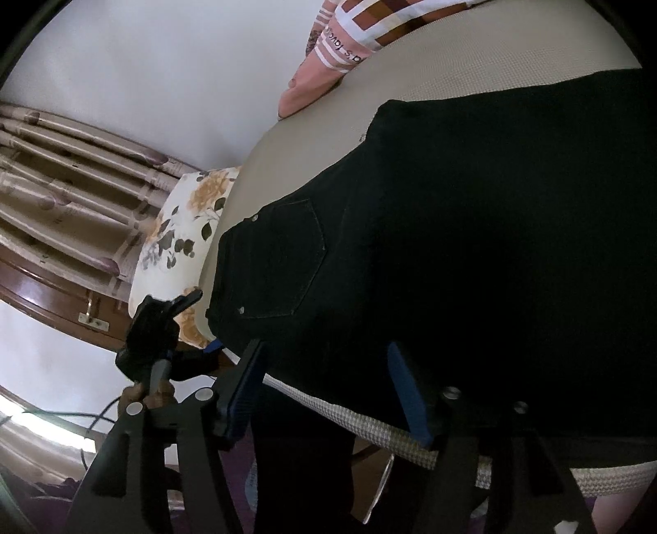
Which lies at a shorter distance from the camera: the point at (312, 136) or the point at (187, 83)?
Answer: The point at (312, 136).
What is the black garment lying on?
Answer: A padded beige surface.
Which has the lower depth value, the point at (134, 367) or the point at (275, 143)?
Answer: The point at (134, 367).
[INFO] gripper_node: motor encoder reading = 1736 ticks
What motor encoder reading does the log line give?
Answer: The log line gives a motor encoder reading of 1736 ticks.
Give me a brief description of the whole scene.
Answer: A tilted indoor view shows a large black garment spread over a padded beige surface, with black gripper parts along the lower edge. Other fabric items, including a floral one, lie around it. Curtains and a pale wall are visible in the background.
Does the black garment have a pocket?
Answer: Yes, a pocket can be seen on the black garment.
